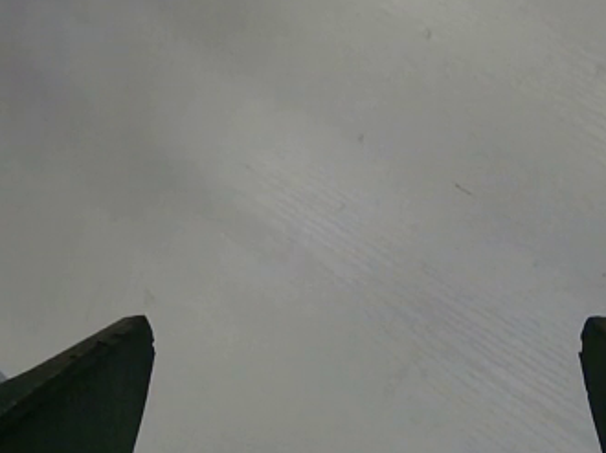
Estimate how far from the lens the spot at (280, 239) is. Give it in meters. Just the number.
0.411
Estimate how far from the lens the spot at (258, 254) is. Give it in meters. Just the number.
0.419
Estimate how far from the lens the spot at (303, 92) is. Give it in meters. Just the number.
0.401
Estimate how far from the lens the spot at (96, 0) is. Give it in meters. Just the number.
0.463
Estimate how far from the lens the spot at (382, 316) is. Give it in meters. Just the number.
0.386
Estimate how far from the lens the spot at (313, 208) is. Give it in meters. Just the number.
0.401
